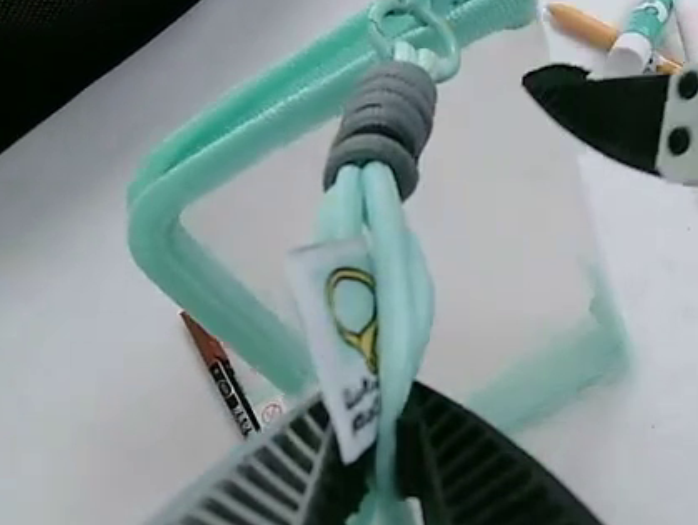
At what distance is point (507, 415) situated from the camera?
14.13 inches

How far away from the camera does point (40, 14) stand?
54.0 centimetres

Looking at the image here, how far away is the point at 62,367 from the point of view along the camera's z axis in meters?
0.464

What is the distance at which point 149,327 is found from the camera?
453 mm

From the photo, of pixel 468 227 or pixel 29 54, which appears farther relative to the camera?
pixel 29 54

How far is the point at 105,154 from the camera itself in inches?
20.51

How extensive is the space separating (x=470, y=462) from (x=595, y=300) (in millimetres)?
279

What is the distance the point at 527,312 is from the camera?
0.375 metres

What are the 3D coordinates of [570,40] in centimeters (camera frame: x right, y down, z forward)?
(12.8, -12.8, 42.7)

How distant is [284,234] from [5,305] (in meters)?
0.190

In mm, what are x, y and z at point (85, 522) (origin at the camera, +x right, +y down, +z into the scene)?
(-140, 139, 417)

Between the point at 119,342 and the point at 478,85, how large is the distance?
0.850 feet

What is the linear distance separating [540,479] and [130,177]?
44.4cm

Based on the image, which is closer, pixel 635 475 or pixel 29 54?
pixel 635 475

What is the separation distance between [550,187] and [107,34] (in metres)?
0.357

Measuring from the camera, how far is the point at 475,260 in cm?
39.5

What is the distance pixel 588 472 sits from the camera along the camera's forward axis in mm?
336

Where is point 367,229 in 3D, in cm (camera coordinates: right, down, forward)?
(0.3, -0.6, 12.7)

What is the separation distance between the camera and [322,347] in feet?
0.373

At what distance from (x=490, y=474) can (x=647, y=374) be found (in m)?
0.269
